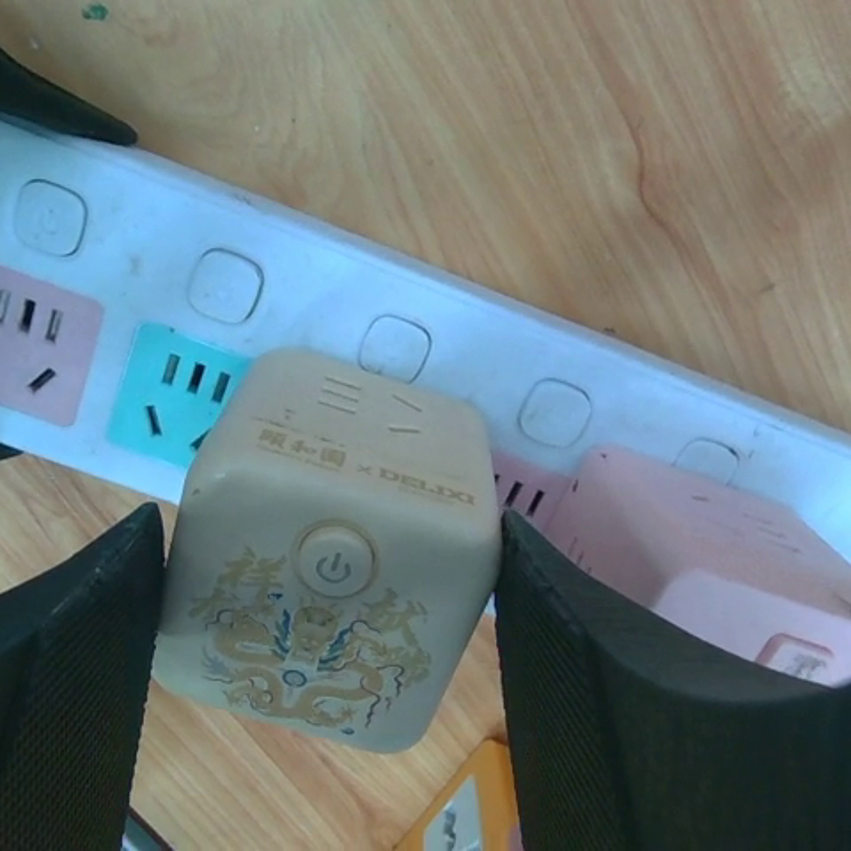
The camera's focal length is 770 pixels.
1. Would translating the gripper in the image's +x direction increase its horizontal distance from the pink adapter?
no
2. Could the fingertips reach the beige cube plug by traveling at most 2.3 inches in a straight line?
yes
